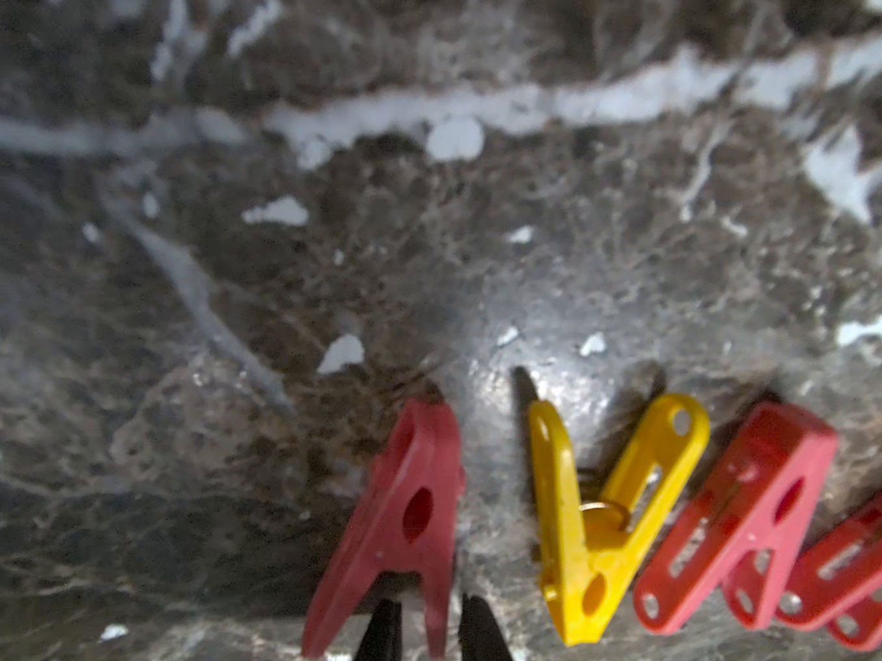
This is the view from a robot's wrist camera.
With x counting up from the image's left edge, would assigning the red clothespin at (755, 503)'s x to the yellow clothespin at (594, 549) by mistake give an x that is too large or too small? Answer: Too large.
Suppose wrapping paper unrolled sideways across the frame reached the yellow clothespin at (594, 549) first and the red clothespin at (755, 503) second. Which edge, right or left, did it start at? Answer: Left.
